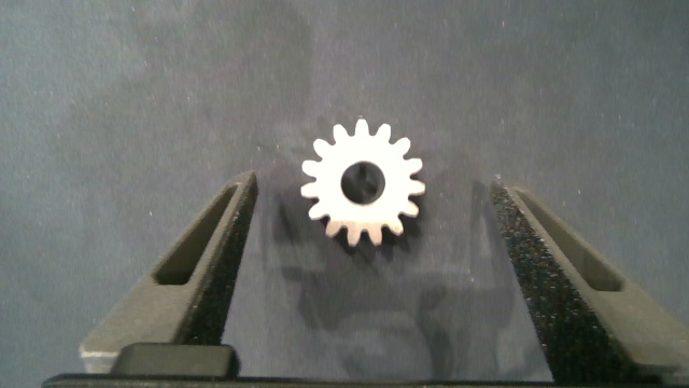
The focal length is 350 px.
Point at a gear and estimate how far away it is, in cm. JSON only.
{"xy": [360, 149], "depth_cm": 11.2}
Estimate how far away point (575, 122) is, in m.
0.147
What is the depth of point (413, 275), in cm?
14.4
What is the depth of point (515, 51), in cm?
14.5
